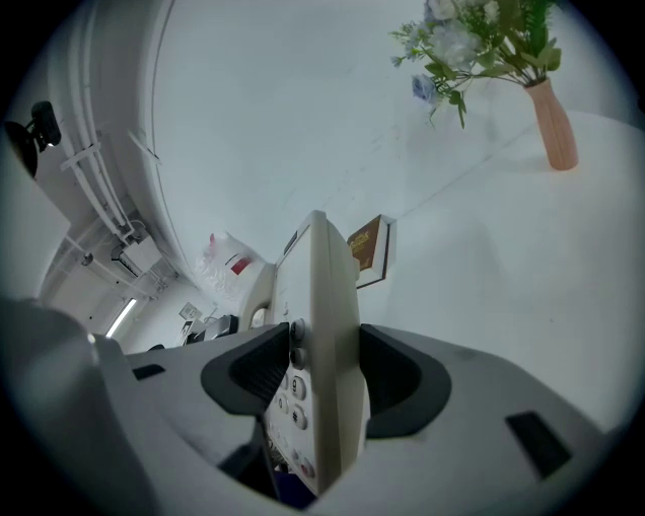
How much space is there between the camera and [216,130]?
0.405 m

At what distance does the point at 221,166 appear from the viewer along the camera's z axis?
52.4 centimetres

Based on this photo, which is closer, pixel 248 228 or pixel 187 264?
pixel 248 228

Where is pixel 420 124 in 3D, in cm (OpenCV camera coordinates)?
(21.7, -29.4, 23.4)

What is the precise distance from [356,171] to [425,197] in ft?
0.650

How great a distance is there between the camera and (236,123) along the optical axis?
36.9 centimetres

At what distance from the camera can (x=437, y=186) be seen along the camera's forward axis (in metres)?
0.312

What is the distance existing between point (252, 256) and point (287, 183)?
23.88 inches

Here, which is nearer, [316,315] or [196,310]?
[316,315]

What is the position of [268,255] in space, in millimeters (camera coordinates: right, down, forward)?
(-315, -11, 860)

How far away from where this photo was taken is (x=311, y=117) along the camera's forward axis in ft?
1.009

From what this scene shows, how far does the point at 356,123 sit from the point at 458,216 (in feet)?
1.012

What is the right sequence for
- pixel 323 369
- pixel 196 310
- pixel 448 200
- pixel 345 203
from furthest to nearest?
pixel 196 310, pixel 345 203, pixel 448 200, pixel 323 369

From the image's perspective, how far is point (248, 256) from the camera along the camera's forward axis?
0.925 m

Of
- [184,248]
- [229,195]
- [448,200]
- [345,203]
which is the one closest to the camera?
[448,200]

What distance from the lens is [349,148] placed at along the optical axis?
339 millimetres

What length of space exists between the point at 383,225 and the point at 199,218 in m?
1.203

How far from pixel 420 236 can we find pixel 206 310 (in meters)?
5.649

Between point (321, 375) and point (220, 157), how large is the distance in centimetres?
76.4

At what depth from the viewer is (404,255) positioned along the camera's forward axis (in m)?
0.303

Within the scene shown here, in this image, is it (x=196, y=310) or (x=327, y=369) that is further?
(x=196, y=310)

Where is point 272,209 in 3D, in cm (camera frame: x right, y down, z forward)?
(-20.5, -19.8, 59.2)

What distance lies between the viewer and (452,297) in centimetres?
16.8
